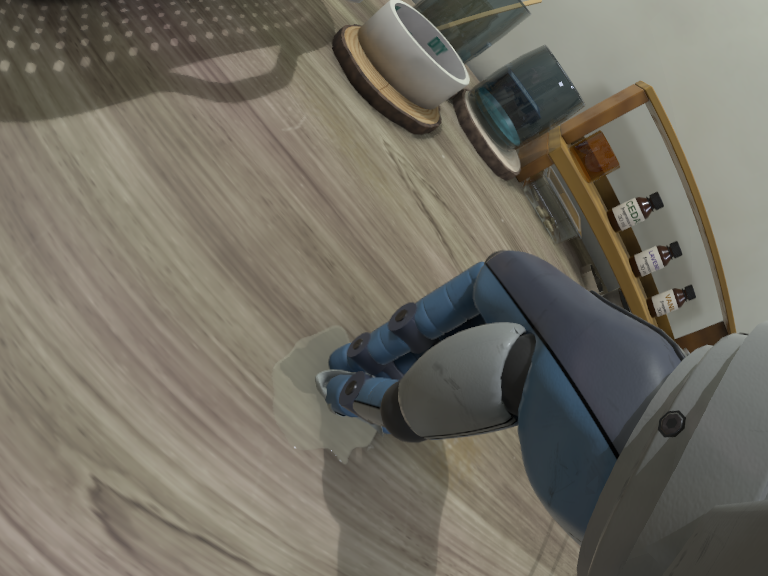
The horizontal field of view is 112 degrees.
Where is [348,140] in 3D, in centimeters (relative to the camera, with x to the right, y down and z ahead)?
(-2.2, -9.0, 22.7)

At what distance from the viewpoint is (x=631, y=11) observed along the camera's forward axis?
383 mm

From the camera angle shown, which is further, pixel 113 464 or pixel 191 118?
pixel 191 118

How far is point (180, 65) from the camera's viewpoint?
153 millimetres

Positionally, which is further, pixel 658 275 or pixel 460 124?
pixel 658 275

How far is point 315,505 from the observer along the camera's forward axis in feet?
0.424

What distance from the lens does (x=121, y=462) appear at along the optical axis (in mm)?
89

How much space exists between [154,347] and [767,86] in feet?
2.520

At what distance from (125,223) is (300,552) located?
132mm

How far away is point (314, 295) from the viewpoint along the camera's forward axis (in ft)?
0.548

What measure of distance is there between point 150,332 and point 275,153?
108mm

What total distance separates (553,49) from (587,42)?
54 mm

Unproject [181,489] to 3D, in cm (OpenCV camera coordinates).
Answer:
(-6.3, 6.2, 9.9)

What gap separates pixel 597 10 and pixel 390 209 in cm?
49.5

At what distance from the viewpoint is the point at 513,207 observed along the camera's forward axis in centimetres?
39.9

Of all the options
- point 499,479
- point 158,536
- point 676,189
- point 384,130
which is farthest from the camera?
point 676,189

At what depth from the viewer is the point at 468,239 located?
0.954 ft

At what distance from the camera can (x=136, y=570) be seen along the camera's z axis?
7.7cm

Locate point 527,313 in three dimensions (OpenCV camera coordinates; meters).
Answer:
(0.033, 0.006, 0.085)

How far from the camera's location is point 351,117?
239 millimetres

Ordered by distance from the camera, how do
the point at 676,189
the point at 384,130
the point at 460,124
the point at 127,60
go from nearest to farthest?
the point at 127,60
the point at 384,130
the point at 460,124
the point at 676,189

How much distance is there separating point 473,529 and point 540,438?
159 millimetres

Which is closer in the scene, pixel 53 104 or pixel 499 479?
pixel 53 104
